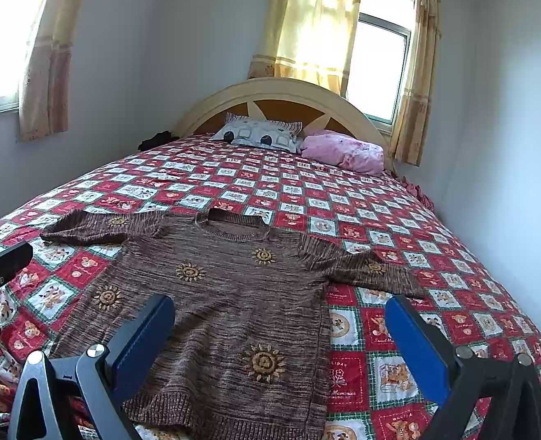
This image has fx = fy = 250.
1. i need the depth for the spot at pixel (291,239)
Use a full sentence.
The z-distance from the camera to the spot at pixel (291,239) is 58.5 centimetres.
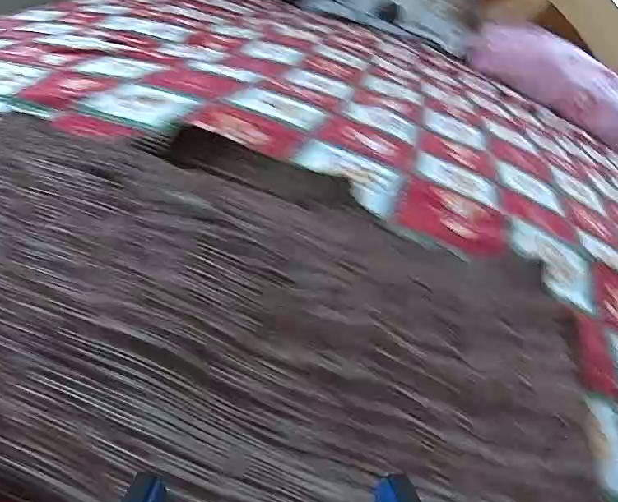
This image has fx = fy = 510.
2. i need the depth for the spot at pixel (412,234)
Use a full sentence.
The z-distance from the camera to the spot at pixel (412,234) is 35.2 centimetres.
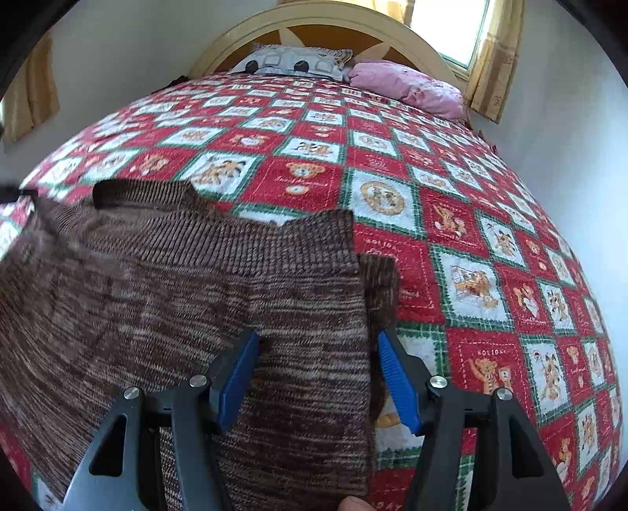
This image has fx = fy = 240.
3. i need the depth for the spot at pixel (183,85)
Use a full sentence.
The z-distance from the camera to the spot at pixel (183,85) is 67.7 centimetres.
